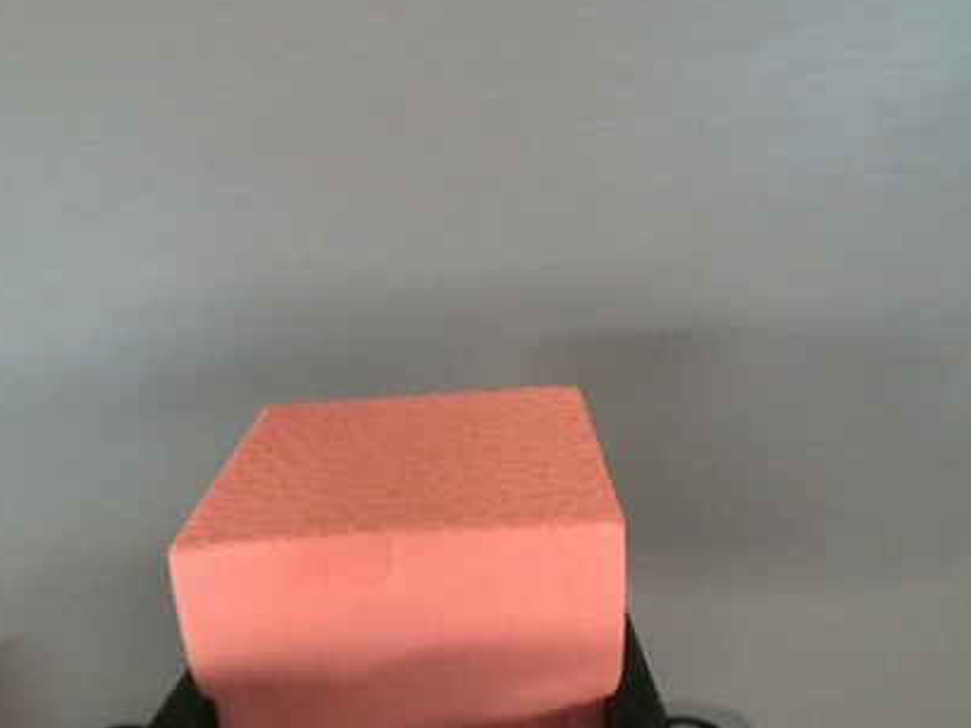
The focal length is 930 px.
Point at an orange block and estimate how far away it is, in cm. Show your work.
Location: (399, 569)
Opposite edges: (182, 634), (621, 634)
Size in the image = 621 - 182 = 439 px
Physical size ≈ 5.7 cm
Depth = focal length × physical size / size in the image = 930 × 5.7 / 439 = 12.1 cm
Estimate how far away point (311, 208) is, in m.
0.245
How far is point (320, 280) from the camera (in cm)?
24.8
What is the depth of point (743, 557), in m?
0.242
